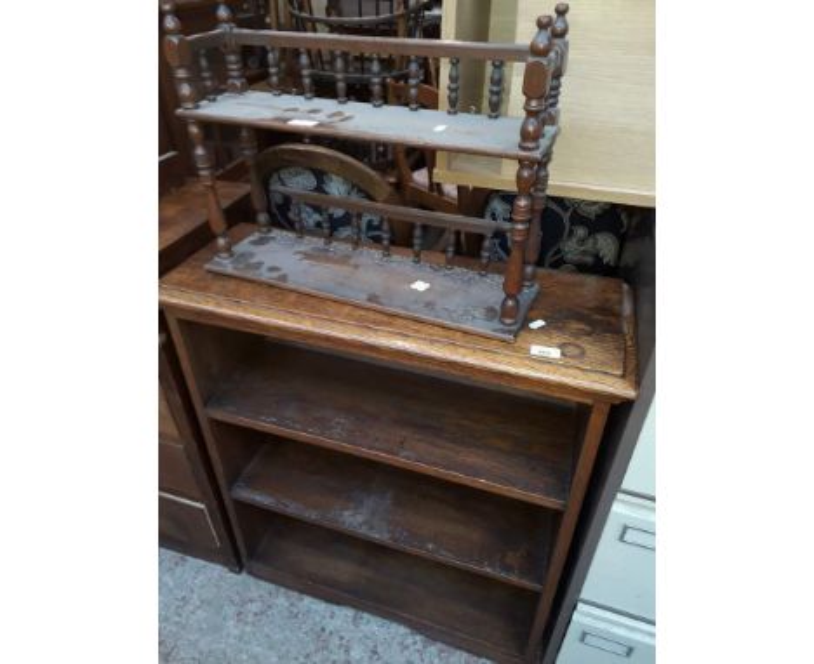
farthest of the spot at [272, 385] and the wooden rail at [397, 212]	the spot at [272, 385]
spatial distance the spot at [439, 329] to the wooden rail at [397, 212]	0.27 meters
the spot at [343, 327] depth estimate	1.51 meters
the spot at [639, 80] z distance from camera	1.34 meters
the spot at [439, 329] depth	1.49 meters
